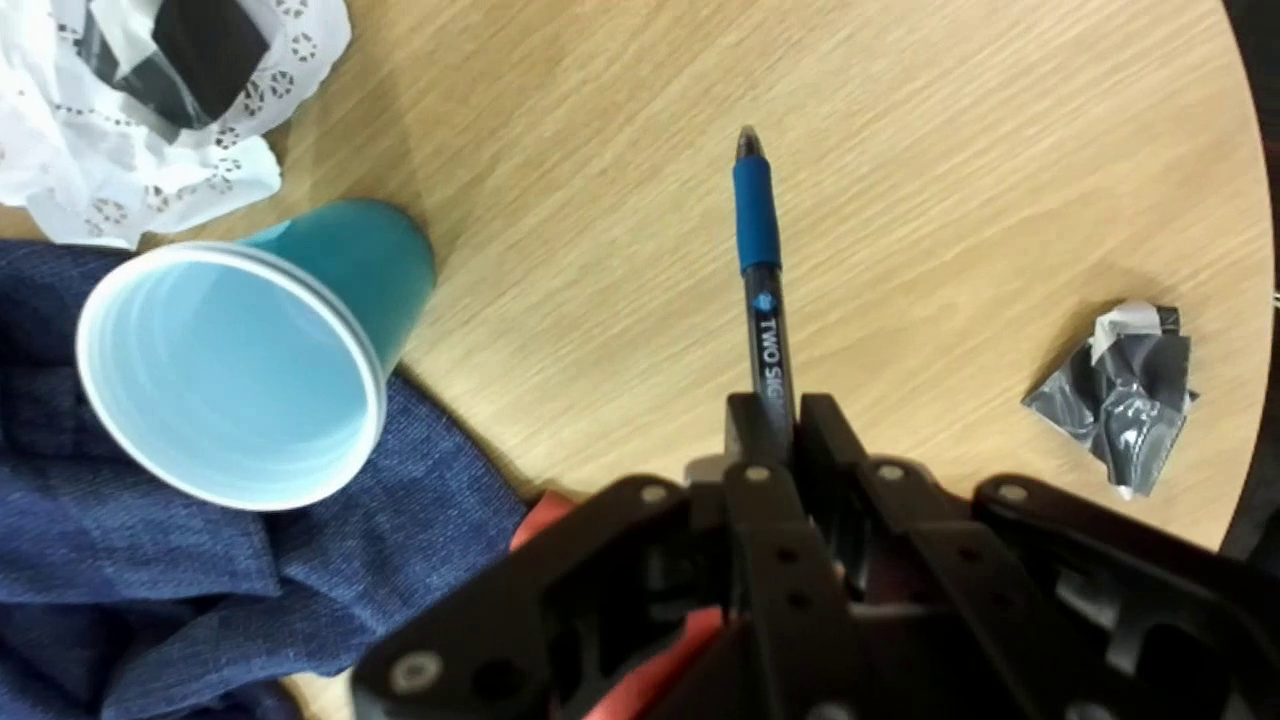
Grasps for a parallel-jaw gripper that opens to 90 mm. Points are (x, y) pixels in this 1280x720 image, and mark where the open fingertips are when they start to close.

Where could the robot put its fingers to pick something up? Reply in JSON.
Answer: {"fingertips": [[1018, 414], [1209, 351]]}

